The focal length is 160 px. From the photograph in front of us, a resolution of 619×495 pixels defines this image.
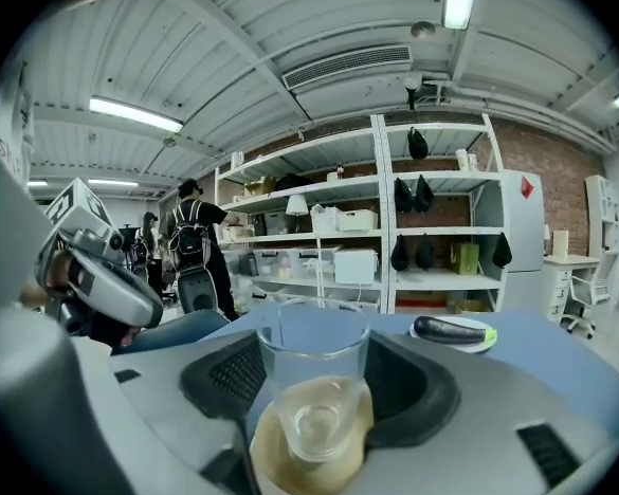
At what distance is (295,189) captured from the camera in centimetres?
138.5

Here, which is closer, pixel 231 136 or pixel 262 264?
pixel 262 264

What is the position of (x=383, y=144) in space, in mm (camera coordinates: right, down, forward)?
(561, -800, 1032)

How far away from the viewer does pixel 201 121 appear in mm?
1745

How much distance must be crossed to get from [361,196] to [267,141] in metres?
1.670

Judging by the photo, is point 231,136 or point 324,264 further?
point 231,136

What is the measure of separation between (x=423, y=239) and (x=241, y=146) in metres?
2.784

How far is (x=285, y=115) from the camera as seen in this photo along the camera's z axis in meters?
1.946

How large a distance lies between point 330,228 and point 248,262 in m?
0.938

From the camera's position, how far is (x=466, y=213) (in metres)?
1.247

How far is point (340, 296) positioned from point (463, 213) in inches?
62.79

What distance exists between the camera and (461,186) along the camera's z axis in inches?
42.58

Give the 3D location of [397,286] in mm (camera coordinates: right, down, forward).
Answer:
(665, 294, 1093)

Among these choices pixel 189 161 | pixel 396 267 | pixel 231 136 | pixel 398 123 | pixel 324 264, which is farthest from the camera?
pixel 189 161

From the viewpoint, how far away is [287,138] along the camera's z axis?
2.046 m

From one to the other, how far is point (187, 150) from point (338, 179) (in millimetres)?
2704

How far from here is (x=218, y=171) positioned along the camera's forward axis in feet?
5.935

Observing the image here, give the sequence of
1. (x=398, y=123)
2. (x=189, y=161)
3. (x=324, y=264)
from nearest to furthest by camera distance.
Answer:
(x=324, y=264) → (x=398, y=123) → (x=189, y=161)

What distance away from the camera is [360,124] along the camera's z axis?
1.640 metres

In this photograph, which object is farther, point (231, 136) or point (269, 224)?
point (231, 136)

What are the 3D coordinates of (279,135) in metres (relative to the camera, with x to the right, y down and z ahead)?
(-0.443, -1.613, 2.030)

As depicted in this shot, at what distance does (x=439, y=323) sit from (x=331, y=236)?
1.120 meters

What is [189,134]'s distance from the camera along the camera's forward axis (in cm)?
196.6
